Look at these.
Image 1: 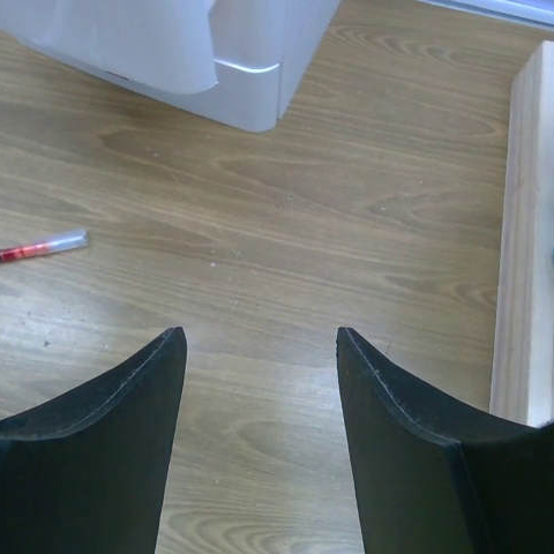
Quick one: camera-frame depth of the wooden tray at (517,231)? 35.9 centimeters
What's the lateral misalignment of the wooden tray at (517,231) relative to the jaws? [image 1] 19.9 centimeters to the right
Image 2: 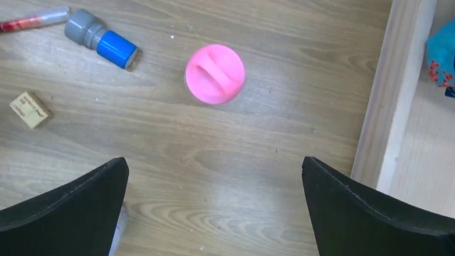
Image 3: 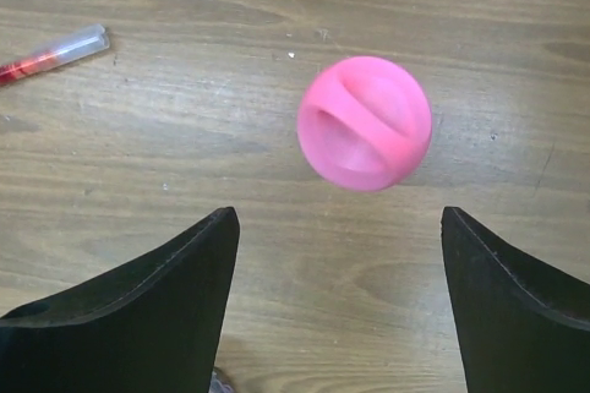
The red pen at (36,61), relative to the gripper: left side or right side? Left
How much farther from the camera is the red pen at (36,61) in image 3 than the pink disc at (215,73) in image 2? 6.5 centimeters
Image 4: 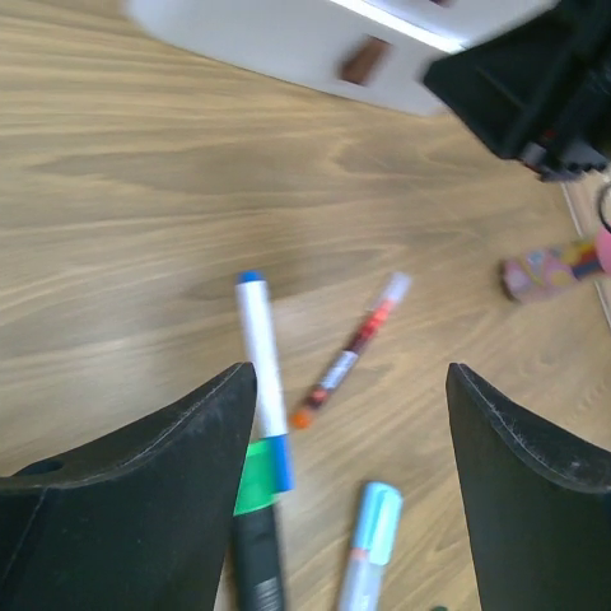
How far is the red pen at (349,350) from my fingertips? 17.2 centimeters
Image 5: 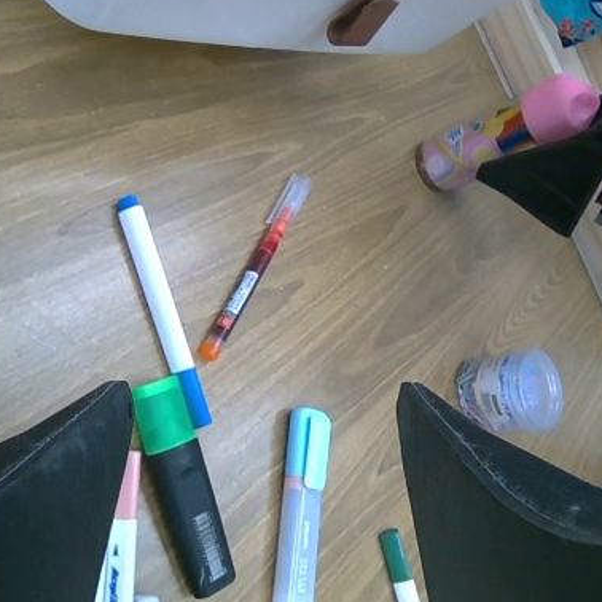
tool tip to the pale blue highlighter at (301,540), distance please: 21.1 centimeters
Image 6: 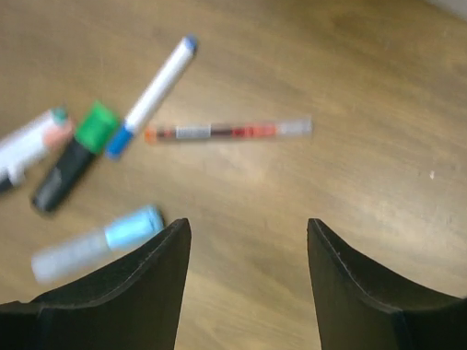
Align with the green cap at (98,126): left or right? Left
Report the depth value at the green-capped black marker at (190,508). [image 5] 29.5 centimeters
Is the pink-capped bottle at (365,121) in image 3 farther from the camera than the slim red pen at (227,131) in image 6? No
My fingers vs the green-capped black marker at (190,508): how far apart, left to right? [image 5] 4.1 centimeters to the left
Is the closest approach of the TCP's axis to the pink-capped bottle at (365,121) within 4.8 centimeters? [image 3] Yes
